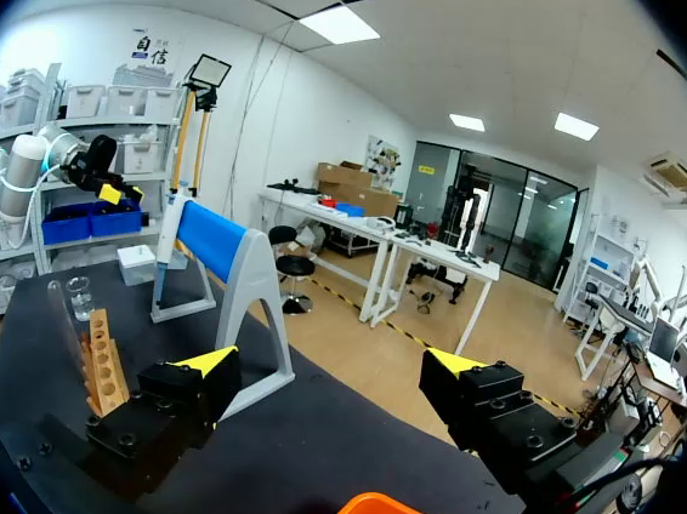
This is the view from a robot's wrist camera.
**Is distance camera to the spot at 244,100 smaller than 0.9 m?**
nope

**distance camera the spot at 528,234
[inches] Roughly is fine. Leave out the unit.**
171

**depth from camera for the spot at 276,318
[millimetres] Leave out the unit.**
323

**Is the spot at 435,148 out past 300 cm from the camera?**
yep

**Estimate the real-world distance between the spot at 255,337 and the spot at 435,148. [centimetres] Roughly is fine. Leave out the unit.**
610

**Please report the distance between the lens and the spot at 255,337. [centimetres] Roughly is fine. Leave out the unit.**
49

